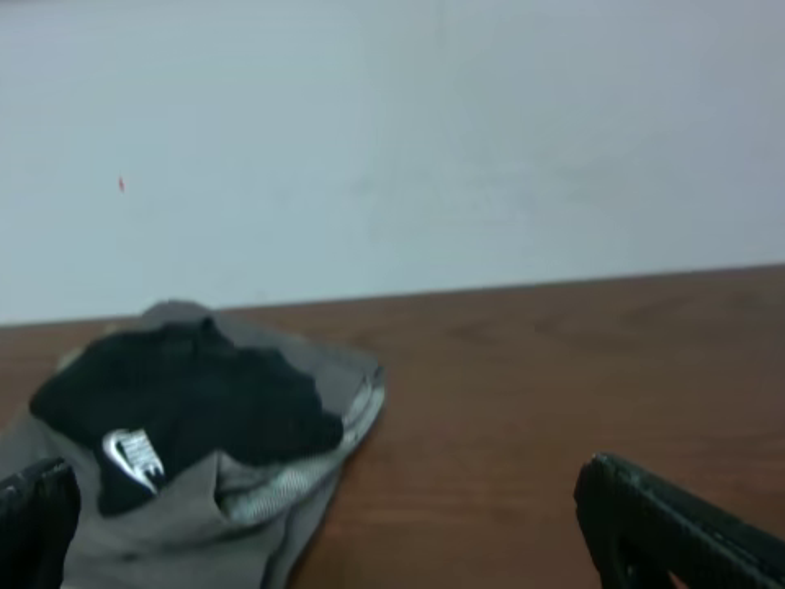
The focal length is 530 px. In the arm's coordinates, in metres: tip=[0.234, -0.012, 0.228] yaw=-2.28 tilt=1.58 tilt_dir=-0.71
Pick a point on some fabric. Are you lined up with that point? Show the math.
Fabric: pixel (167, 395)
Where the gripper would land, going straight down: below the picture
Gap right in the picture ≈ -0.112 m
Gap up in the picture ≈ 0.216 m
Picture right, in the arm's axes = (cos(yaw), sin(yaw)) = (cos(-2.28), sin(-2.28)) = (-0.651, -0.759)
Picture up, in the arm's axes = (-sin(yaw), cos(yaw)) = (0.759, -0.651)
Move = gap right · picture right + gap up · picture up = -0.112 · (-0.651, -0.759) + 0.216 · (0.759, -0.651) = (0.237, -0.056) m
New position = tip + move = (0.234, -0.012) + (0.237, -0.056) = (0.471, -0.068) m
Length of the move = √(0.237² + (-0.056)²) = 0.244 m
Lined up (within 0.02 m)? 0.244 ≥ 0.02, so no
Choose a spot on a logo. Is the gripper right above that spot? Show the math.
Logo: pixel (126, 444)
Where the gripper would land, going straight down: below the picture
Gap right in the picture ≈ -0.124 m
Gap up in the picture ≈ 0.170 m
Picture right, in the arm's axes = (cos(yaw), sin(yaw)) = (cos(-2.28), sin(-2.28)) = (-0.651, -0.759)
Picture up, in the arm's axes = (-sin(yaw), cos(yaw)) = (0.759, -0.651)
Move = gap right · picture right + gap up · picture up = -0.124 · (-0.651, -0.759) + 0.170 · (0.759, -0.651) = (0.210, -0.017) m
New position = tip + move = (0.234, -0.012) + (0.210, -0.017) = (0.444, -0.029) m
Length of the move = √(0.210² + (-0.017)²) = 0.211 m
Lined up (within 0.02 m)? 0.211 ≥ 0.02, so no
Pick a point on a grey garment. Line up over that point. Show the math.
Grey garment: pixel (221, 532)
Where the gripper would land, going straight down: below the picture
Gap right in the picture ≈ -0.061 m
Gap up in the picture ≈ 0.124 m
Picture right, in the arm's axes = (cos(yaw), sin(yaw)) = (cos(-2.28), sin(-2.28)) = (-0.651, -0.759)
Picture up, in the arm's axes = (-sin(yaw), cos(yaw)) = (0.759, -0.651)
Move = gap right · picture right + gap up · picture up = -0.061 · (-0.651, -0.759) + 0.124 · (0.759, -0.651) = (0.134, -0.034) m
New position = tip + move = (0.234, -0.012) + (0.134, -0.034) = (0.368, -0.046) m
Length of the move = √(0.134² + (-0.034)²) = 0.138 m
Lined up to begin with (within 0.02 m)? 0.138 ≥ 0.02, so no
